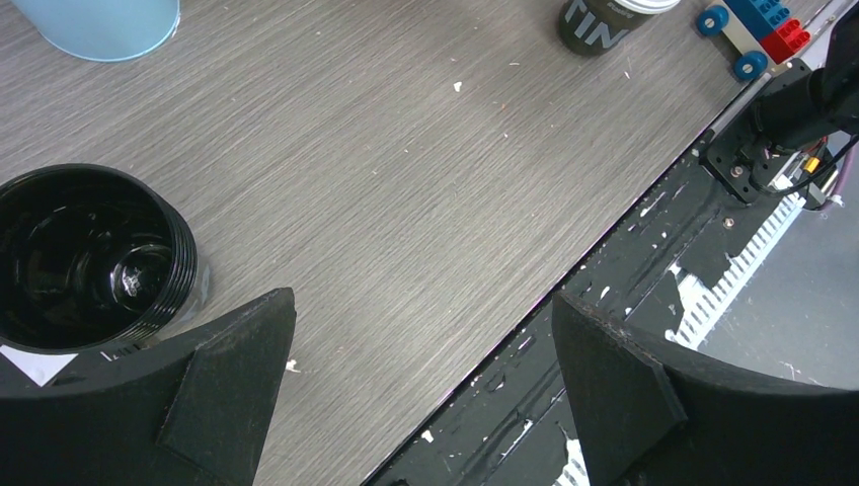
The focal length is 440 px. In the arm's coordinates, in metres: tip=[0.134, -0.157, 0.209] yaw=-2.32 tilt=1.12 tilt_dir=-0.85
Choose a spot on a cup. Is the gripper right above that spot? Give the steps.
Cup: pixel (105, 267)
Spot straight below the gripper: (371, 328)
Gap right in the picture ≈ -0.171 m
Gap up in the picture ≈ 0.033 m
Picture right, in the arm's axes = (cos(yaw), sin(yaw)) = (cos(-2.32), sin(-2.32)) = (-0.681, -0.732)
Picture up, in the arm's axes = (-sin(yaw), cos(yaw)) = (0.732, -0.681)
Move = gap right × picture right + gap up × picture up = -0.171 × (-0.681, -0.732) + 0.033 × (0.732, -0.681) = (0.141, 0.103) m
New position = tip + move = (0.134, -0.157) + (0.141, 0.103) = (0.275, -0.054) m
Distance to move = √(0.141² + 0.103²) = 0.175 m
Lined up (within 0.02 m)? 0.175 ≥ 0.02, so no
